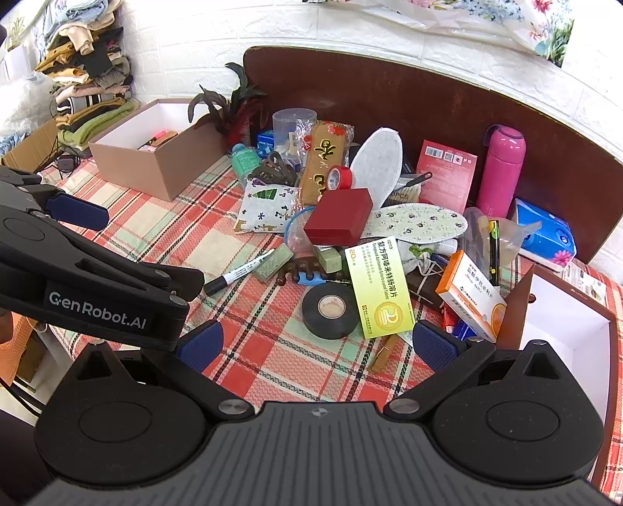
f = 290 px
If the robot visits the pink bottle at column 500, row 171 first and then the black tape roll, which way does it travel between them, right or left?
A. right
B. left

B. left

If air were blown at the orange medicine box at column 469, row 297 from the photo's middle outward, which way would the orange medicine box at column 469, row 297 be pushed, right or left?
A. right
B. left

A. right

